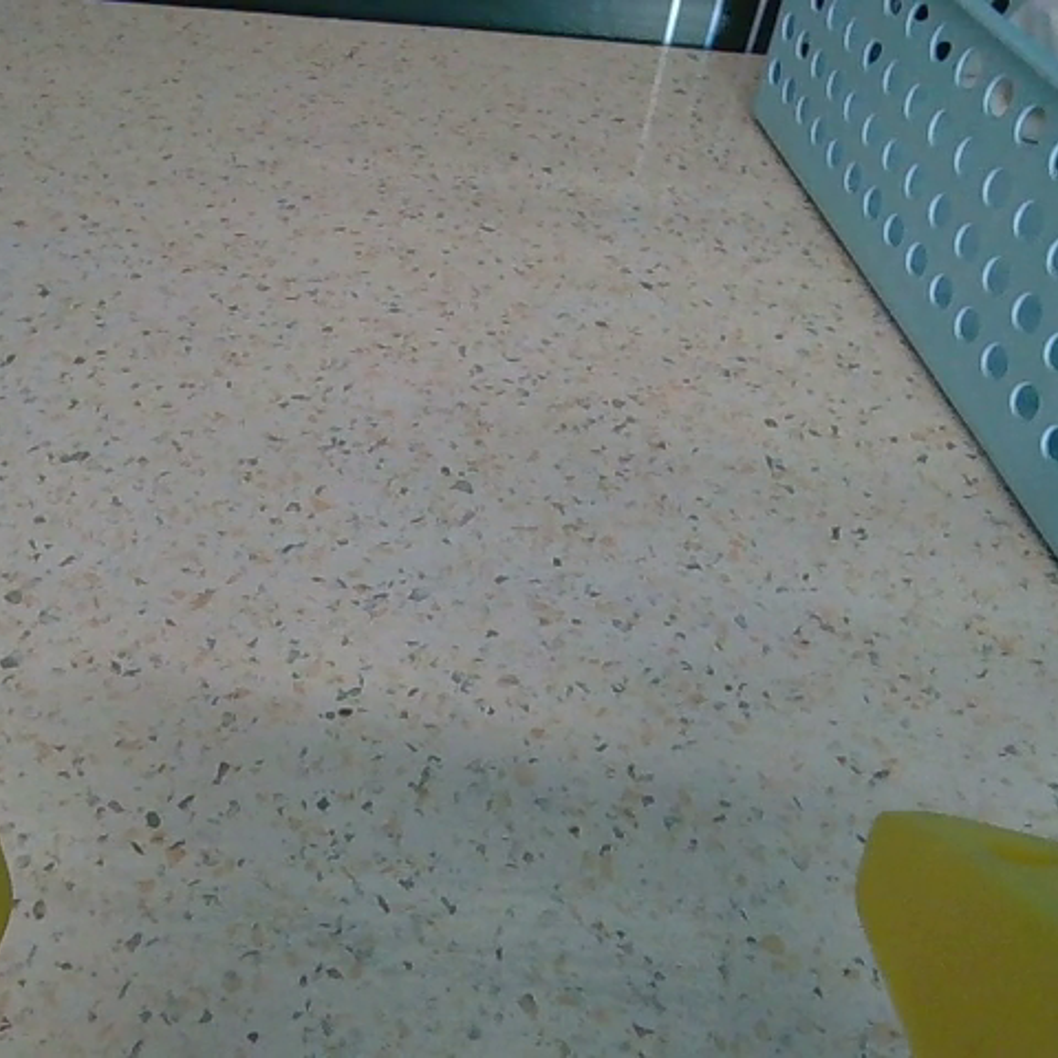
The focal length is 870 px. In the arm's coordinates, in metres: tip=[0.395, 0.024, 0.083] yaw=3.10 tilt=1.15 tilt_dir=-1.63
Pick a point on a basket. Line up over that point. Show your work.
Basket: at (955, 155)
Going straight down, the gripper lands at: (410, 1004)
Error right in the image ≈ 0.144 m
Error up in the image ≈ 0.194 m
Image right, in the arm's axes = (cos(yaw), sin(yaw)) = (cos(3.10), sin(3.10)) = (-0.999, 0.042)
Image up, in the arm's axes = (-sin(yaw), cos(yaw)) = (-0.042, -0.999)
Move = error right × image right + error up × image up = 0.144 × (-0.999, 0.042) + 0.194 × (-0.042, -0.999) = (-0.152, -0.188) m
Target = tip + move = (0.395, 0.024) + (-0.152, -0.188) = (0.243, -0.164) m
Distance to move = √((-0.152)² + (-0.188)²) = 0.242 m
Lined up before moving (within 0.02 m)? 0.242 ≥ 0.02, so no
